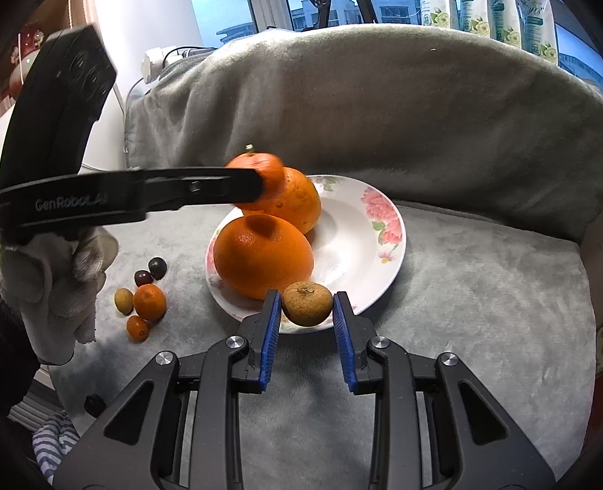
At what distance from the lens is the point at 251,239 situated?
6.09 inches

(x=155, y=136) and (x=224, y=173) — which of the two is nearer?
(x=224, y=173)

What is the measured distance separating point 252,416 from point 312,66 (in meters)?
0.30

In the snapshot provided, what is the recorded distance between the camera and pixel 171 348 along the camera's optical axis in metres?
0.18

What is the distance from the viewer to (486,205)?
7.77 inches

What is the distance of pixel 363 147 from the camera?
0.759ft

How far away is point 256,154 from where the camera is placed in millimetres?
134

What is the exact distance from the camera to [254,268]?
15.4 centimetres

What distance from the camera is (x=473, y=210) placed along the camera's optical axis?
212 mm

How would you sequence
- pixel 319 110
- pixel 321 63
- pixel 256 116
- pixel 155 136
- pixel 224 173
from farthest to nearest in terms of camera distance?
pixel 155 136 → pixel 256 116 → pixel 319 110 → pixel 321 63 → pixel 224 173

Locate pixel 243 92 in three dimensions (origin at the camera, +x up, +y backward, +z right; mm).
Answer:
(185, -235, -72)

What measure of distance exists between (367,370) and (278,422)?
0.336ft

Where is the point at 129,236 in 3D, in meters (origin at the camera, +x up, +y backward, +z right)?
(0.013, -0.322, -0.295)

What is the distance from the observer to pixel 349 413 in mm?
122

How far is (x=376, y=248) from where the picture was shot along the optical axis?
19.0 centimetres

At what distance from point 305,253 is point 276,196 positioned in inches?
2.02

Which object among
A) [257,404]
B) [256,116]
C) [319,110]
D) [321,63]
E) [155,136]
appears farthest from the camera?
[155,136]

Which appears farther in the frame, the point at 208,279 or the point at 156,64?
the point at 156,64

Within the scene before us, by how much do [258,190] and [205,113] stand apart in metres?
0.23

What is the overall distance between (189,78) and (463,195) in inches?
14.98

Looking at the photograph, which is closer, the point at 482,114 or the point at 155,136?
the point at 482,114

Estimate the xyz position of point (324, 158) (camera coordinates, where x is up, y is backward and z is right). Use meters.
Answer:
(0.102, -0.262, 0.027)

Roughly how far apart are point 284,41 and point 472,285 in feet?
0.96
